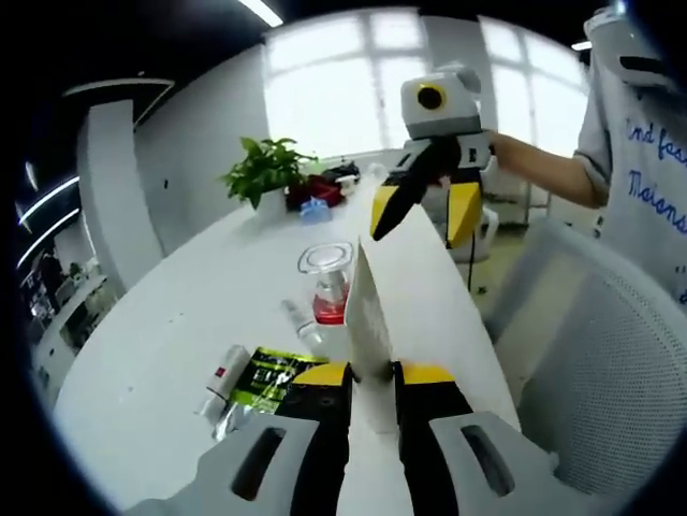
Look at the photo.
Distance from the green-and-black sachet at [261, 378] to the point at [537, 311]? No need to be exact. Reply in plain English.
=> Around 362 millimetres, point to point.
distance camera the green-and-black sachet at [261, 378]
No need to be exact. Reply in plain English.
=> About 245 millimetres.
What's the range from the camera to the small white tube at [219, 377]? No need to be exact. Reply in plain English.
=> Around 217 millimetres.
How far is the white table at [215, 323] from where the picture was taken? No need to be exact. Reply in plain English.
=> Around 353 millimetres.
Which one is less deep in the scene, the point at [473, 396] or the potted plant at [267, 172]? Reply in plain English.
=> The point at [473, 396], it seems.
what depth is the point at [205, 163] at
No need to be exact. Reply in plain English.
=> 1877 millimetres from the camera.
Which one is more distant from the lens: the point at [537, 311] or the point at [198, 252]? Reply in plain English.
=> Probably the point at [198, 252].
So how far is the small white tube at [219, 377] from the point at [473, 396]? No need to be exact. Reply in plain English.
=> Close to 301 millimetres.
